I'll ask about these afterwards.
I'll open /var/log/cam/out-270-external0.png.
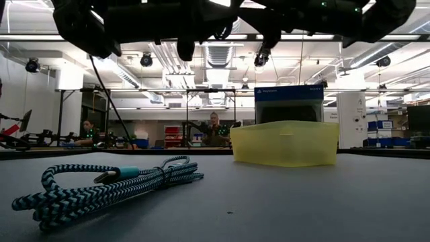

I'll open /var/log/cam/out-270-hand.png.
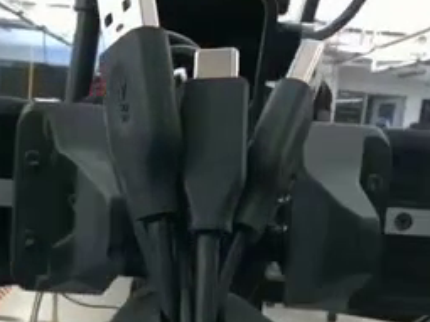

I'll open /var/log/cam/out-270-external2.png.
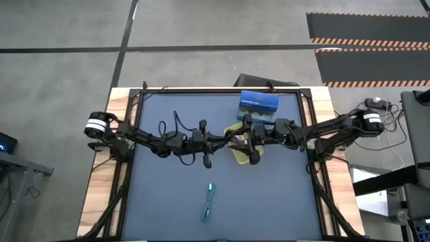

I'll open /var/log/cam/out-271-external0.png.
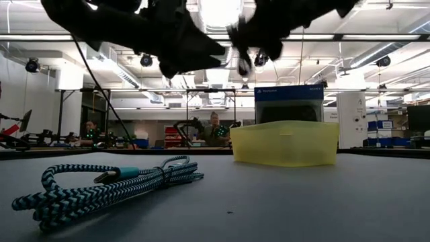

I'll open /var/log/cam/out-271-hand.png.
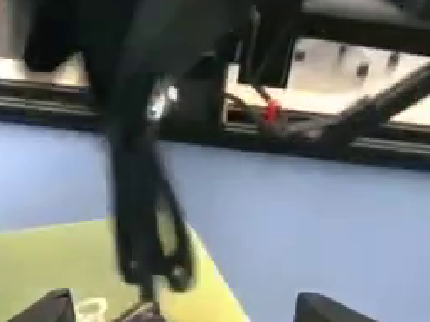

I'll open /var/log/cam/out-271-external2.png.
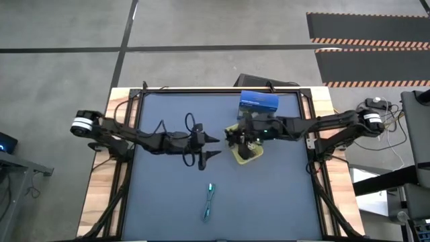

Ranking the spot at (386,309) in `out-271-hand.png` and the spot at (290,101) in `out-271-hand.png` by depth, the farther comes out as the spot at (290,101) in `out-271-hand.png`.
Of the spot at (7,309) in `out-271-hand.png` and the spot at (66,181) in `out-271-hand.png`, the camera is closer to the spot at (7,309) in `out-271-hand.png`.
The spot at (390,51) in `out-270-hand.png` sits 5.2 metres from the camera.
